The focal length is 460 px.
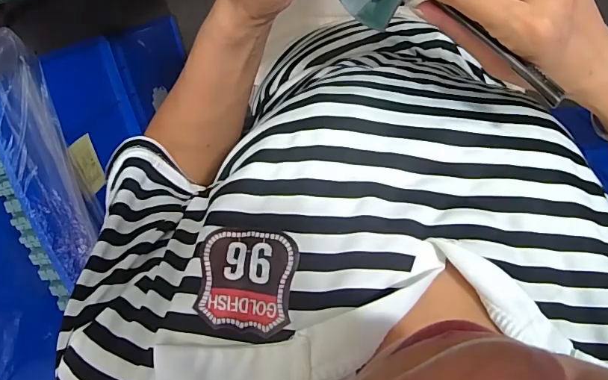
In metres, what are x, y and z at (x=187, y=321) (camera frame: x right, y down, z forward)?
(-0.055, 0.064, 0.207)

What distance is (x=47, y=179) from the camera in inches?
24.80

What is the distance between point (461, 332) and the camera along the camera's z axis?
0.10m

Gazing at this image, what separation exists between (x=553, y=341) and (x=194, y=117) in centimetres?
28.5

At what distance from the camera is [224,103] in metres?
0.34

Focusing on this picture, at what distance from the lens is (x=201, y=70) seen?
30.3 centimetres

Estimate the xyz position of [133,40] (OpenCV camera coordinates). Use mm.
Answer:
(-381, -314, 921)

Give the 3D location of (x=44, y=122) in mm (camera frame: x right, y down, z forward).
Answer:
(-405, -86, 629)

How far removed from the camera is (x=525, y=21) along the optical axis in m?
0.19

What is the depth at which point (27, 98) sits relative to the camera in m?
0.59

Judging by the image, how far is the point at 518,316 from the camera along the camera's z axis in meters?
0.21

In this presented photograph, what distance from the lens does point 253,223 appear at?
0.764ft

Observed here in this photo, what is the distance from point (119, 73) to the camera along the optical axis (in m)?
0.88
